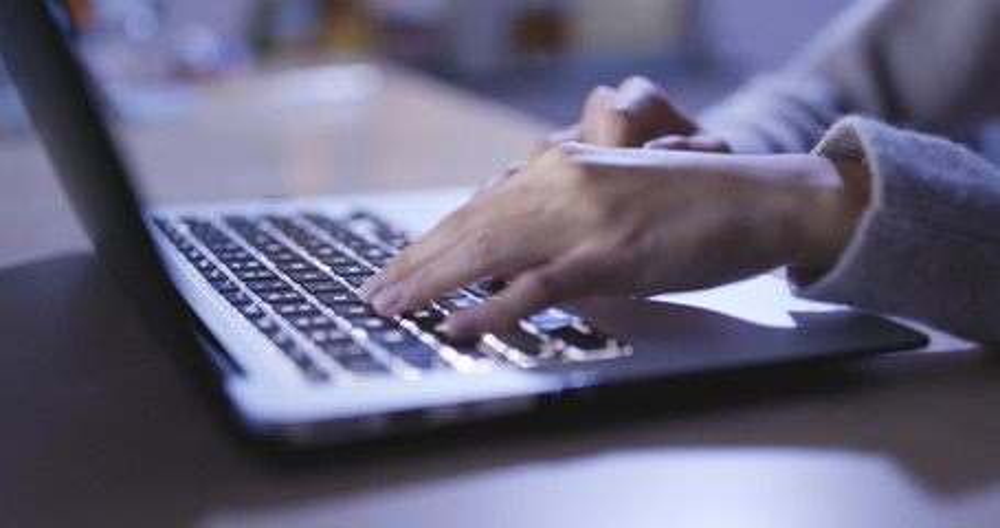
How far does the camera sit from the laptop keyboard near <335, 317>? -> 549 mm
